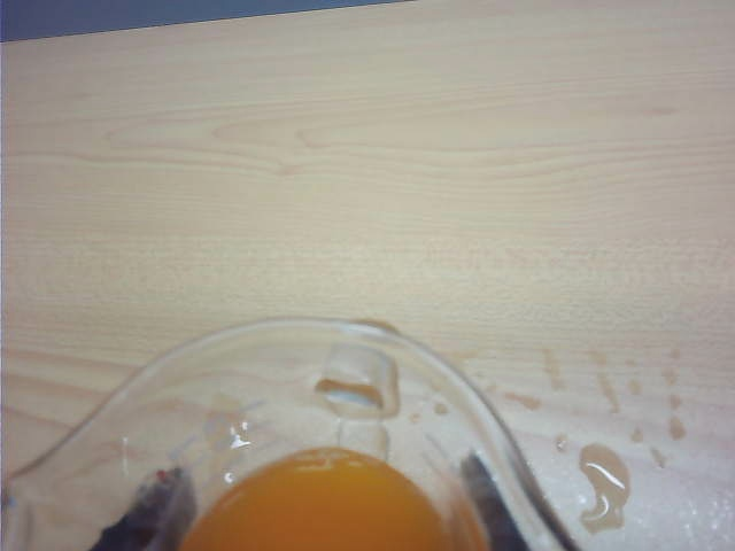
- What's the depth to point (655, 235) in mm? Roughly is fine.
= 174
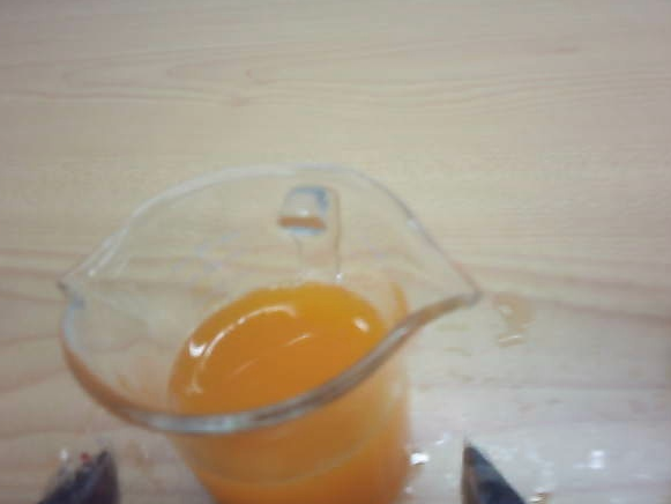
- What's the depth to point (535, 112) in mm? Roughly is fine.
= 227
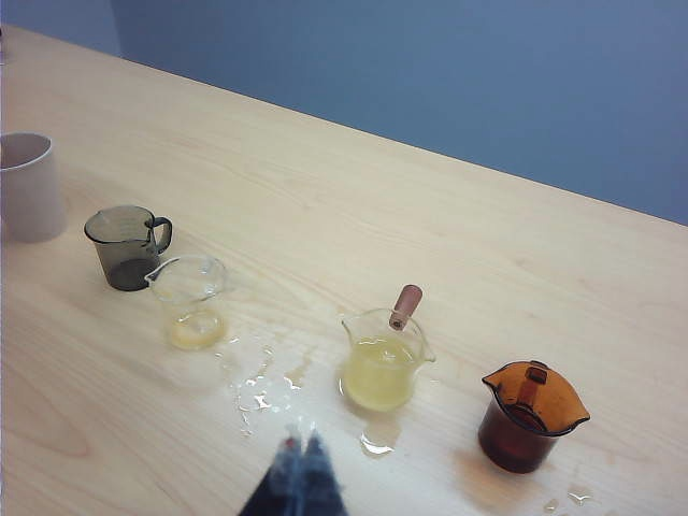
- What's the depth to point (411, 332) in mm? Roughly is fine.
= 399
